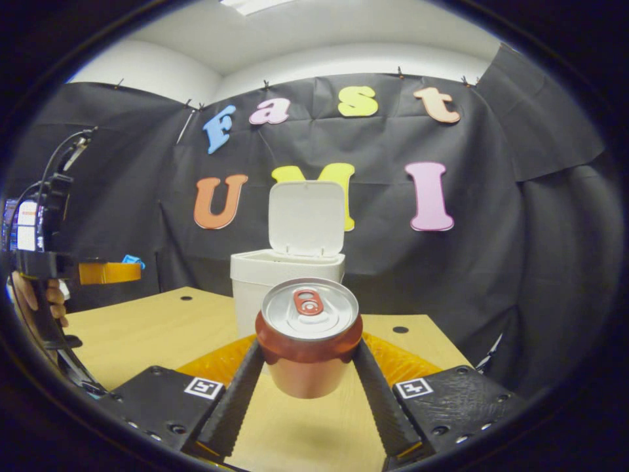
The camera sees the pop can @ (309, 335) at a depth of 9.7cm.
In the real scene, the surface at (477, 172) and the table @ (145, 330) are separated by 135.8cm, point to point.
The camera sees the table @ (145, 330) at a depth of 42.7cm.
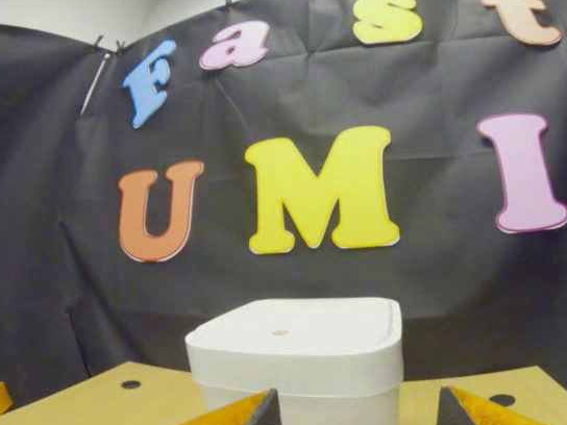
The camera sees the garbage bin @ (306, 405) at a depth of 23.6cm.
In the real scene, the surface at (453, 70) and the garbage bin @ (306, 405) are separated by 84.4cm, point to point.
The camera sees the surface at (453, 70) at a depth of 68.6cm.
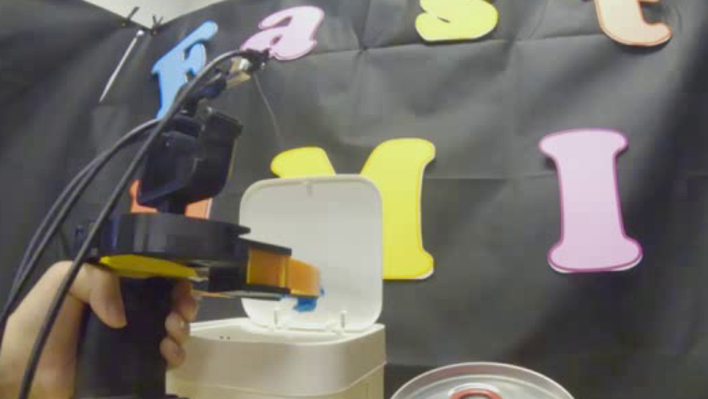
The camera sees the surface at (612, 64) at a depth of 75.4cm.
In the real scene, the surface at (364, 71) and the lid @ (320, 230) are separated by 60.3cm, point to point.
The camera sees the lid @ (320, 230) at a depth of 53.0cm.
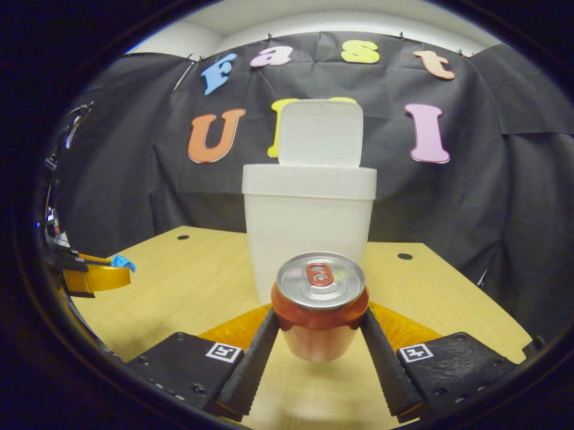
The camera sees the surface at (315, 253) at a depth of 13.2cm.
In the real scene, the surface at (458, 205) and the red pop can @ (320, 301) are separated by 81.3cm, point to point.
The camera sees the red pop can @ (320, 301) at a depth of 9.7cm.
